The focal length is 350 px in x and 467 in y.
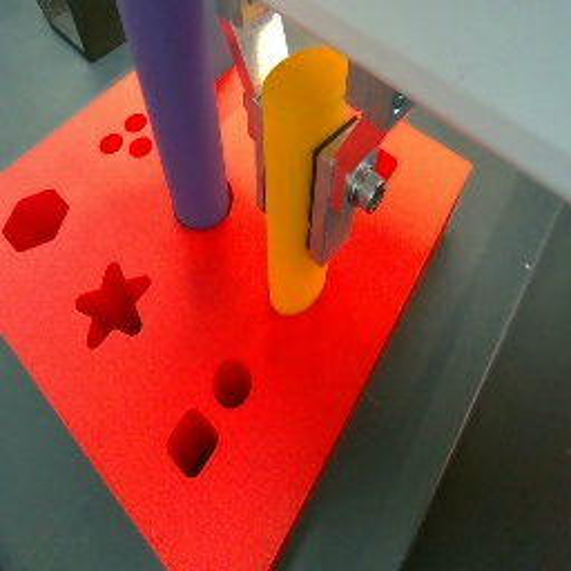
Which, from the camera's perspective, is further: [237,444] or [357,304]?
[357,304]

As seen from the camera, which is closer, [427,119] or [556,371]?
[556,371]

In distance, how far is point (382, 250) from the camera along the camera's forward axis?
19.0 centimetres

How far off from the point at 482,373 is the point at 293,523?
0.145 metres

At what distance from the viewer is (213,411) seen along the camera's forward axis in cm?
15.4

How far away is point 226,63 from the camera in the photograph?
0.838ft

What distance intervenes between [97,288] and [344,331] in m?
0.128

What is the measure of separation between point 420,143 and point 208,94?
0.143 meters

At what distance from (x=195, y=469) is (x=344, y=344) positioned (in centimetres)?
9.1

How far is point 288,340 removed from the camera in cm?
16.8

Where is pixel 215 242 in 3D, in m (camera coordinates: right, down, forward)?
(-0.035, -0.019, 0.193)

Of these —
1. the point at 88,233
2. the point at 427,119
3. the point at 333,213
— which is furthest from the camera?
the point at 427,119

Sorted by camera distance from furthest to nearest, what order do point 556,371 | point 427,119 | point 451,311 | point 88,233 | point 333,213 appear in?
point 427,119
point 451,311
point 88,233
point 556,371
point 333,213

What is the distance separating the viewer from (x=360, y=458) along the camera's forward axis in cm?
19.2

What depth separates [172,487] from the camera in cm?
14.1

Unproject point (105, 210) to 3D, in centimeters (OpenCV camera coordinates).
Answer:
(-10.1, -3.4, 20.2)

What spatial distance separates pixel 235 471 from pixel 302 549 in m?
0.059

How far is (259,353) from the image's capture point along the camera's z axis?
166mm

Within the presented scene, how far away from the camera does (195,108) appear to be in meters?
0.149

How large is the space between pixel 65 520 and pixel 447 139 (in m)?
0.341

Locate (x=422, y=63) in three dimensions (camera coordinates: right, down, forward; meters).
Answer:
(0.029, -0.034, 0.070)

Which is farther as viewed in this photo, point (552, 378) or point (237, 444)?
point (552, 378)

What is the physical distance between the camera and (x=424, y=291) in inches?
9.30
